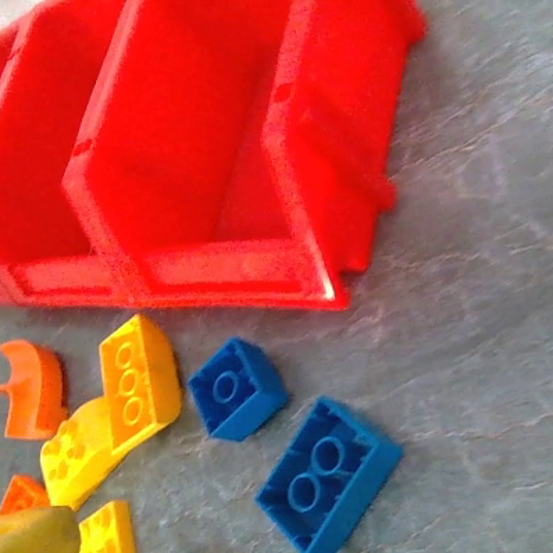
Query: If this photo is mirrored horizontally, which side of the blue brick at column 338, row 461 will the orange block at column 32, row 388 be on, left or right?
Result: Right
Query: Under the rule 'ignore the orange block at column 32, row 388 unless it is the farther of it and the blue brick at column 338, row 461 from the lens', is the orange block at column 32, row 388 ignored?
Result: No
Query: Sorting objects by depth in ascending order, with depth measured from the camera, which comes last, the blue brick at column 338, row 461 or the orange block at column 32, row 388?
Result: The orange block
